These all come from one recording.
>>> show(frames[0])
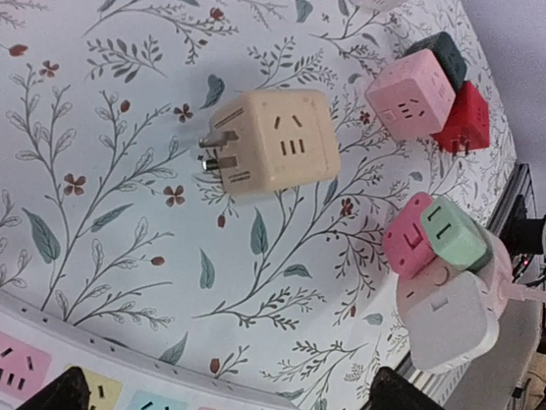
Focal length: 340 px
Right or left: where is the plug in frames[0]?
right

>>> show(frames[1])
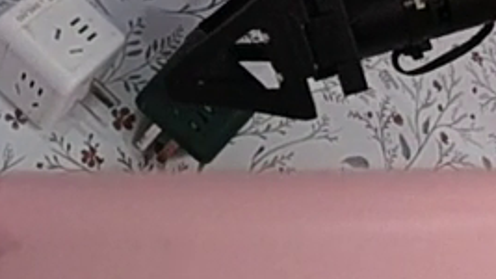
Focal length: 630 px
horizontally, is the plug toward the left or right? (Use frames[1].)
left

